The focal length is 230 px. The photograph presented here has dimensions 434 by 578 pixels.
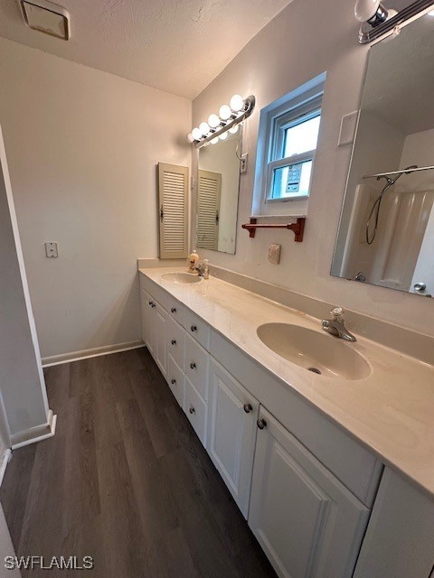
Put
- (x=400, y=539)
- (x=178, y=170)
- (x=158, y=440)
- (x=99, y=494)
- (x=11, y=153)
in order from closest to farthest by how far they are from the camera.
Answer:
(x=400, y=539) < (x=99, y=494) < (x=158, y=440) < (x=11, y=153) < (x=178, y=170)

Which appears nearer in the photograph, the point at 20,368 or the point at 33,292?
the point at 20,368

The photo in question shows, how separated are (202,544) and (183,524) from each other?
11cm

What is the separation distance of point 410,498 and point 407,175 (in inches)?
36.1

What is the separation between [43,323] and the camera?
191cm

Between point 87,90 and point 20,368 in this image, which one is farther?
point 87,90

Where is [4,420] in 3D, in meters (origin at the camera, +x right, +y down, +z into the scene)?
(-1.11, 0.68, 1.20)

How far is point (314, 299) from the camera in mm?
1128

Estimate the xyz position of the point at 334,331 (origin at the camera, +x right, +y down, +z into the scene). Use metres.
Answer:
(0.48, 0.18, 0.95)

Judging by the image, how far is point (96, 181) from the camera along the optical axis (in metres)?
1.84

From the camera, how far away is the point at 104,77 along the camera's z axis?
5.62ft

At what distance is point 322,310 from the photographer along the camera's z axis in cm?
109

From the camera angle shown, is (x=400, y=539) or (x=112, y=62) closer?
(x=400, y=539)

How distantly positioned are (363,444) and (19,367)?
1505 millimetres

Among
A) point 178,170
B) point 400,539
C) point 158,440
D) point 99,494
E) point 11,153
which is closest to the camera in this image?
point 400,539

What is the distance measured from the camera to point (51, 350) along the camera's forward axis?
1974 millimetres

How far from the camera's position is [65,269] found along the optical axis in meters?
1.88

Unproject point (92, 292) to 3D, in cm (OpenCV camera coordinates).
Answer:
(-110, 3, 203)

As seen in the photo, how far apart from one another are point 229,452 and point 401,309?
0.89 meters

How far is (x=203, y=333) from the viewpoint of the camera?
43.2 inches

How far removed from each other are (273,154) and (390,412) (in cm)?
139

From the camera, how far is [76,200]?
1807 millimetres

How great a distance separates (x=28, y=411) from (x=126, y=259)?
1.27 m
